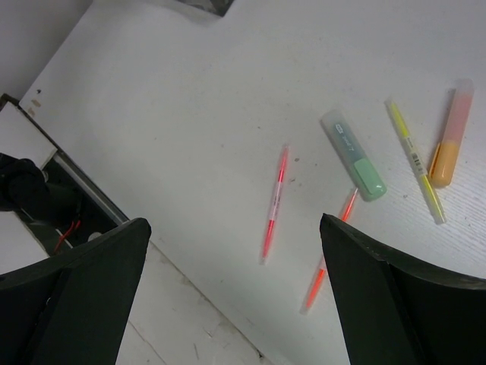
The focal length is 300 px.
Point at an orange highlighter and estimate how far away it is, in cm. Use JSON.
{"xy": [452, 137], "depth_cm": 31.2}
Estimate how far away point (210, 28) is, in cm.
47.3
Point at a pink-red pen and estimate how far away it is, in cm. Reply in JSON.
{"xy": [275, 201], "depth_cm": 37.2}
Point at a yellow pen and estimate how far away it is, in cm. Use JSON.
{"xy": [416, 161], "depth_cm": 32.6}
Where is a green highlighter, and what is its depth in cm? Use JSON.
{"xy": [353, 156], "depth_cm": 34.4}
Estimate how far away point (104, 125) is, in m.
0.498
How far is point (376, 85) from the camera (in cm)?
36.7
